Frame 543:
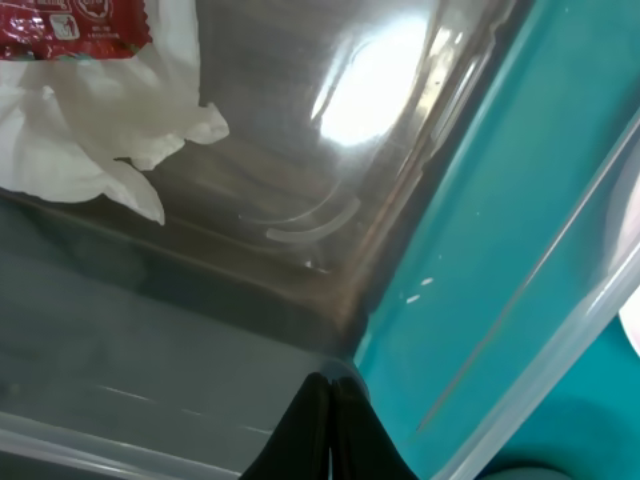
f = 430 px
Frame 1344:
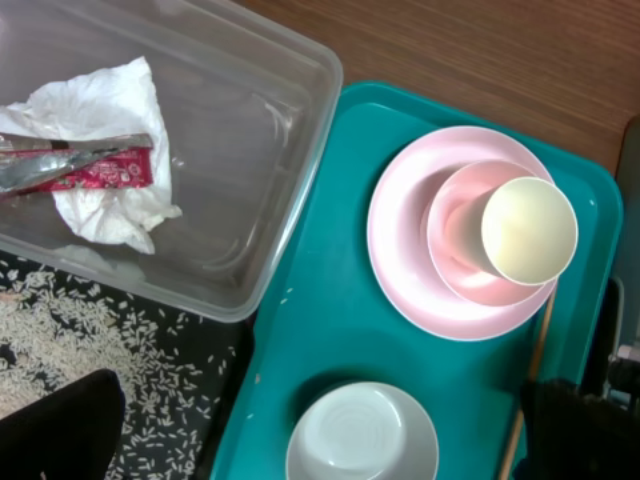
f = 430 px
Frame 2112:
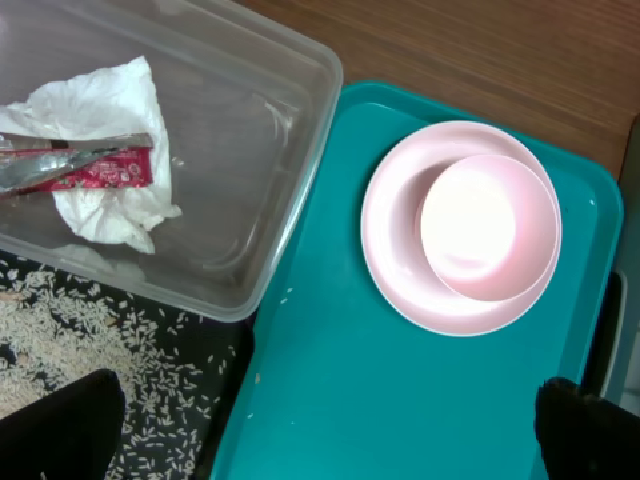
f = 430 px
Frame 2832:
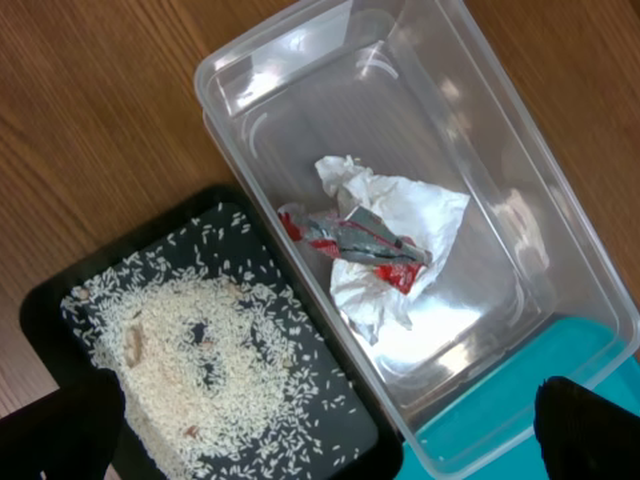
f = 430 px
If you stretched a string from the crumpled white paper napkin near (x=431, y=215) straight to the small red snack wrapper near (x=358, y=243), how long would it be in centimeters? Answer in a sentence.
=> In the real scene, the crumpled white paper napkin near (x=431, y=215) and the small red snack wrapper near (x=358, y=243) are separated by 9.9 cm, point to point.
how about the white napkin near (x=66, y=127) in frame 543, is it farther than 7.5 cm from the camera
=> yes
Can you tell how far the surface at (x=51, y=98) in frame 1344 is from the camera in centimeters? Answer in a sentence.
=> From where the picture was taken, the surface at (x=51, y=98) in frame 1344 is about 30.6 cm away.
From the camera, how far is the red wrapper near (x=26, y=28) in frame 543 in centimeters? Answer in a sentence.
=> The camera sees the red wrapper near (x=26, y=28) in frame 543 at a depth of 10.5 cm.
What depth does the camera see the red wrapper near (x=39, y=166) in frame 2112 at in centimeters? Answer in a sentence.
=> In camera coordinates, the red wrapper near (x=39, y=166) in frame 2112 has a depth of 26.9 cm.
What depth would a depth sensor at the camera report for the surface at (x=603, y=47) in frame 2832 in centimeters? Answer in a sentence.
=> The camera sees the surface at (x=603, y=47) in frame 2832 at a depth of 41.8 cm.
